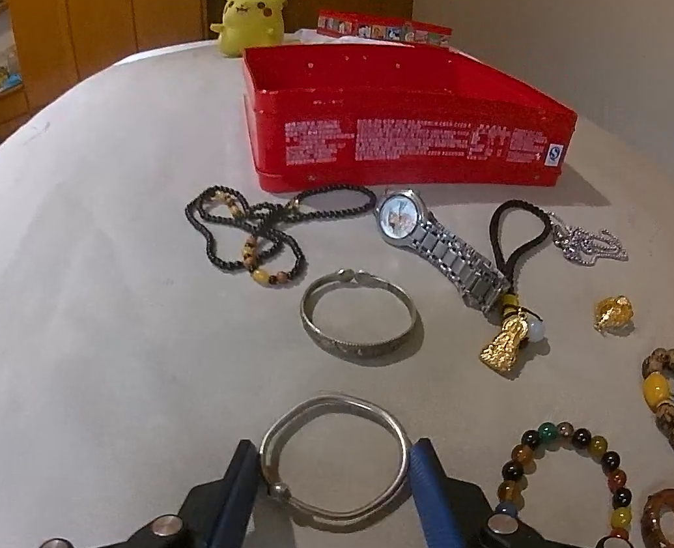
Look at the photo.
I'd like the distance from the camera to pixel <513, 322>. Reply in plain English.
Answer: The range from the camera to pixel <513, 322> is 16.0 cm.
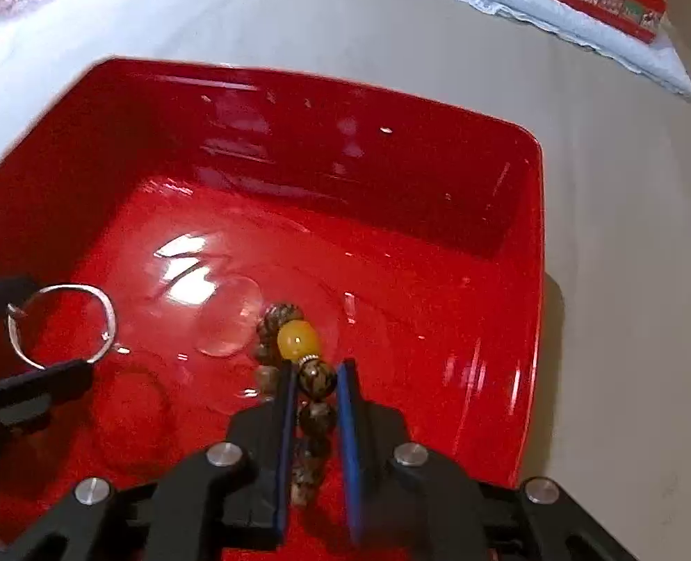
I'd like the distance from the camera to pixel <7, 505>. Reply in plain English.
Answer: The range from the camera to pixel <7, 505> is 13.6 cm.
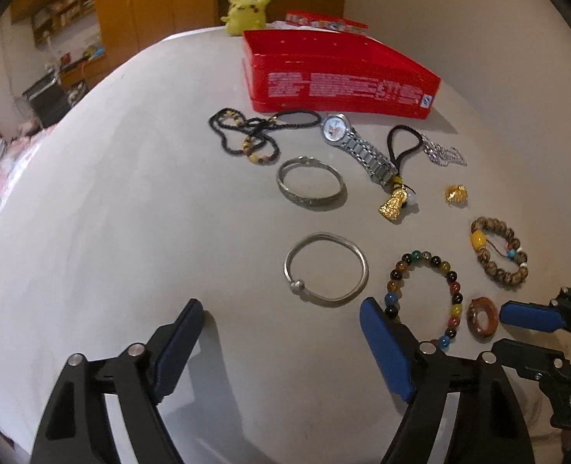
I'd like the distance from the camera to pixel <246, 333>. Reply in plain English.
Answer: The range from the camera to pixel <246, 333> is 11.1 cm.
